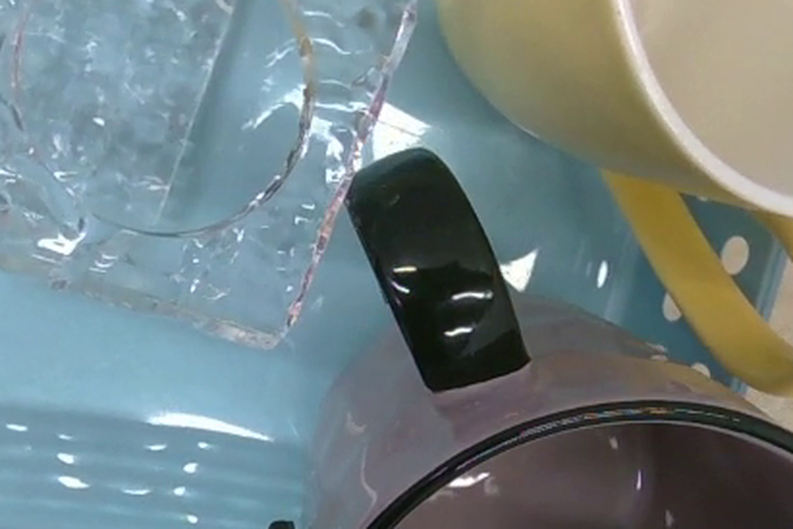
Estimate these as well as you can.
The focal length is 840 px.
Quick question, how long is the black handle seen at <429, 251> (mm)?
Estimated 33 mm.
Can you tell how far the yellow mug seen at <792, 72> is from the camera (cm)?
Around 15.5 cm.
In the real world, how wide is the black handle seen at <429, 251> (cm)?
I'd say 1.5 cm.
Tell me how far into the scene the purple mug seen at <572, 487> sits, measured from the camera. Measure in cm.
I'd say 16.5 cm.
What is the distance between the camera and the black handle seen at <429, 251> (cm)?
It's about 10.9 cm away.
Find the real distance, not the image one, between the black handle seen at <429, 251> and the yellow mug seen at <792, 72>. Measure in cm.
My estimate is 9.4 cm.
